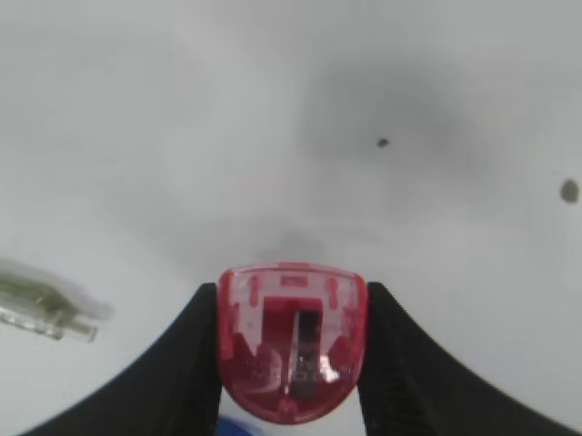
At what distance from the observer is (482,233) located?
15.0cm

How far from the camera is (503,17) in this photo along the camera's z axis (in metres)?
0.122

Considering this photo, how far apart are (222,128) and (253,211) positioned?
30 millimetres

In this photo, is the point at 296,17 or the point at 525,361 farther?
the point at 525,361

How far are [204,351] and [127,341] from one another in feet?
0.336

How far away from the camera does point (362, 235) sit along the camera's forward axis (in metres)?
0.152

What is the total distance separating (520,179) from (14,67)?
157 millimetres

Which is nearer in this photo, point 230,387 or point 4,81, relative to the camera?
point 230,387

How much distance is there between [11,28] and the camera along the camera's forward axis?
5.02 inches

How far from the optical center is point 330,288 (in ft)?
0.338

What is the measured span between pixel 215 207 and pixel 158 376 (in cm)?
7.9

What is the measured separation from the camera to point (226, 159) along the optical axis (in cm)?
14.2

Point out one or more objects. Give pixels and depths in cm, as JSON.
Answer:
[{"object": "red pencil sharpener", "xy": [291, 341], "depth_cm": 10.3}]

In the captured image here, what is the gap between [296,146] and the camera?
13.9cm

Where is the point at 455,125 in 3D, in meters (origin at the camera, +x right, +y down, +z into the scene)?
(0.049, -0.023, 0.135)

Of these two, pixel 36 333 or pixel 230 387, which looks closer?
pixel 230 387

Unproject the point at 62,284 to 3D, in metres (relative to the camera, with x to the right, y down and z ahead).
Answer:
(-0.084, 0.031, 0.163)

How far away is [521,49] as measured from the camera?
125mm
